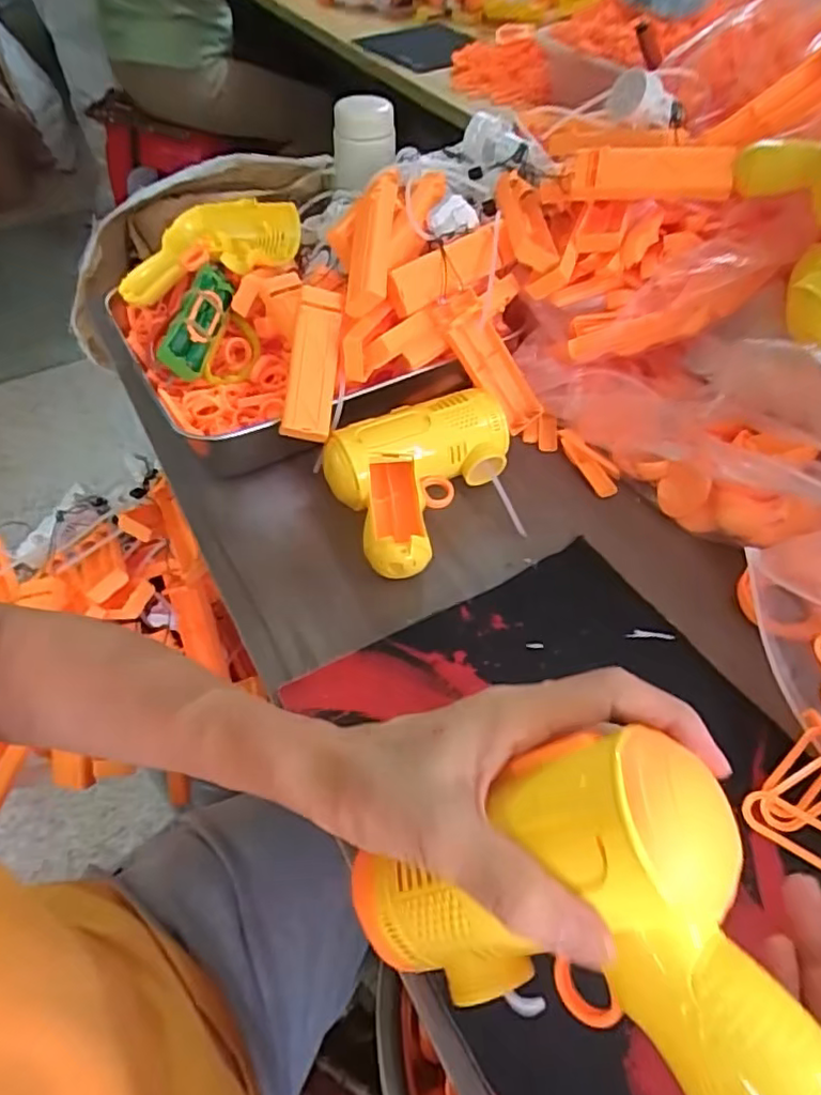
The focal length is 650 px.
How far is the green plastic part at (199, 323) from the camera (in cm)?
50.7
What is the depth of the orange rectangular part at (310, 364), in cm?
44.9
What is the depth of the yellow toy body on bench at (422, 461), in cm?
45.1
